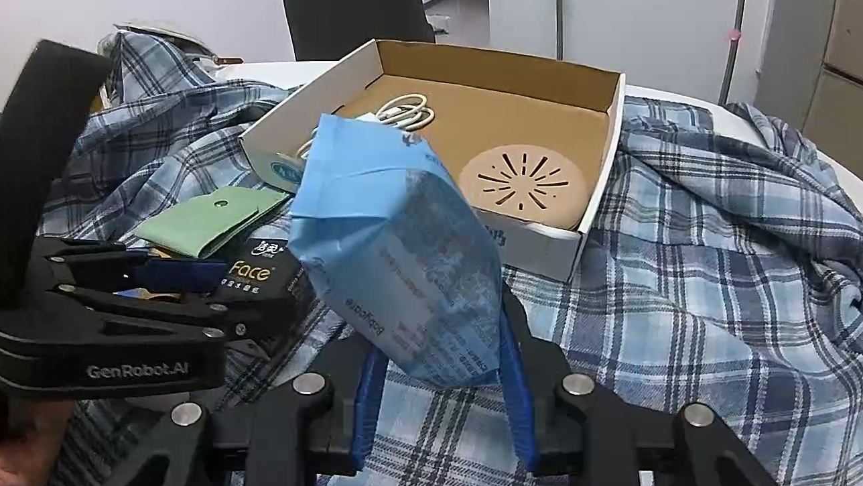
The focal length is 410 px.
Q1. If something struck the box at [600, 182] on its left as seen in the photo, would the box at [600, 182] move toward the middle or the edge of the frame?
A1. The edge

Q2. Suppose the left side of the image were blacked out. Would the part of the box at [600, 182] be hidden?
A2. No

